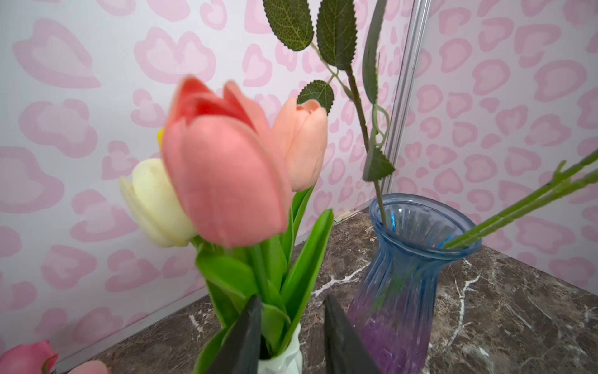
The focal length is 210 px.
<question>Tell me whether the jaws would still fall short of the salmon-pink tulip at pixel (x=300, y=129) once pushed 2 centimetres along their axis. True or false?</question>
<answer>true</answer>
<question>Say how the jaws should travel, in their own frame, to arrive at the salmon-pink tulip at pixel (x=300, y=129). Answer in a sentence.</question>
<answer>Shift 3 millimetres to the right, 67 millimetres up and 33 millimetres forward.</answer>
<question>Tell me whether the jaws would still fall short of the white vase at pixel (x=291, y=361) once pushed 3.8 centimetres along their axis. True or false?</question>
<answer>false</answer>
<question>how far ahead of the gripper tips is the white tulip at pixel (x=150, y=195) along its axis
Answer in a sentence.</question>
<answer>The axial distance from the jaws to the white tulip at pixel (x=150, y=195) is 15 millimetres.</answer>
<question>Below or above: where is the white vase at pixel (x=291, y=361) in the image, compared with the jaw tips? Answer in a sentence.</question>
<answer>The white vase at pixel (x=291, y=361) appears below the jaw tips in the image.</answer>
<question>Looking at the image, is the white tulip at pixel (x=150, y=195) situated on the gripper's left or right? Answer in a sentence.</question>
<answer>The white tulip at pixel (x=150, y=195) is positioned to the gripper's left.</answer>
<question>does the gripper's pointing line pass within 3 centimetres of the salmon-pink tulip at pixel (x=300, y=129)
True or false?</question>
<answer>false</answer>
